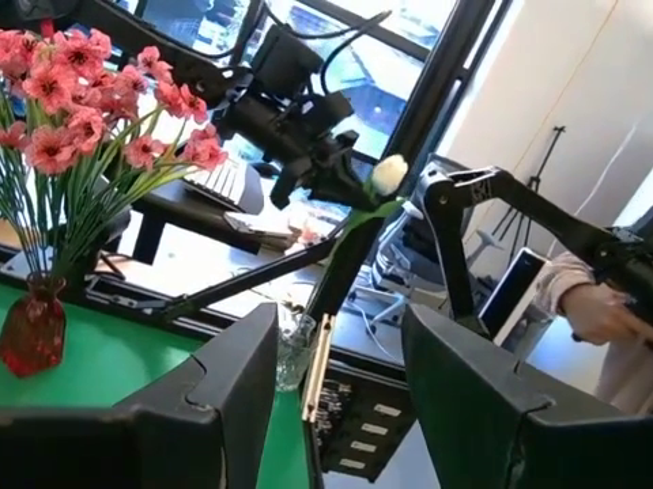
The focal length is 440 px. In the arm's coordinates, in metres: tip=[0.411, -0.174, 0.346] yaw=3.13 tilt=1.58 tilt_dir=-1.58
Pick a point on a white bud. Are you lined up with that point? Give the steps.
White bud: at (388, 171)
Going straight down, the gripper lands: below the image
Offset right in the image ≈ 0.096 m
Offset up in the image ≈ 0.422 m
Image right, in the arm's axes = (cos(yaw), sin(yaw)) = (cos(3.13), sin(3.13)) = (-1.000, 0.012)
Image up, in the arm's axes = (-sin(yaw), cos(yaw)) = (-0.012, -1.000)
Move = offset right × image right + offset up × image up = 0.096 × (-1.000, 0.012) + 0.422 × (-0.012, -1.000) = (-0.101, -0.421) m
Goal = tip + move = (0.411, -0.174) + (-0.101, -0.421) = (0.310, -0.595) m
Length of the move = √((-0.101)² + (-0.421)²) = 0.433 m
Lined up (within 0.02 m)? 0.433 ≥ 0.02, so no
